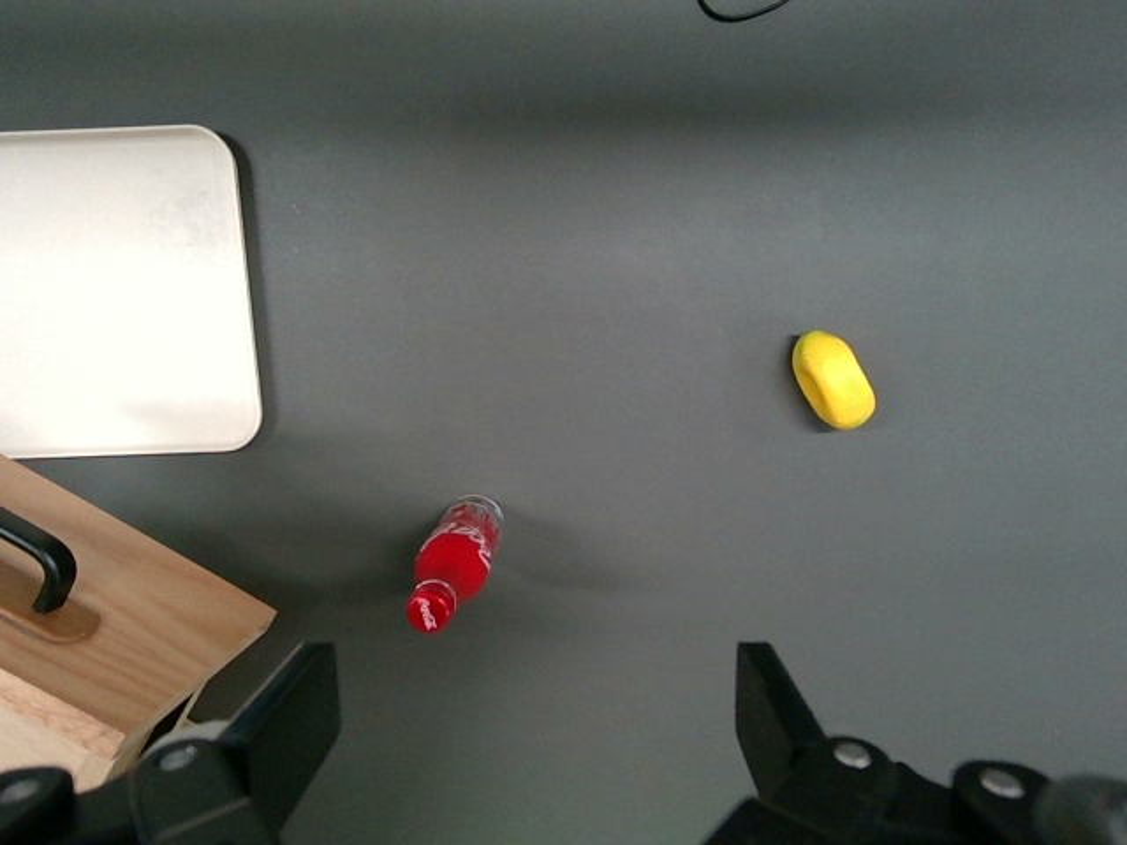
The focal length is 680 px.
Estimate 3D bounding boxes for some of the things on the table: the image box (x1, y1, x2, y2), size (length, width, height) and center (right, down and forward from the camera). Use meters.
1. red soda bottle: [407, 495, 504, 634], [0.048, 0.041, 0.194], [-0.076, 0.093, 0.509] m
2. yellow object: [792, 331, 877, 430], [0.083, 0.044, 0.053], [0.218, -0.035, 0.558] m

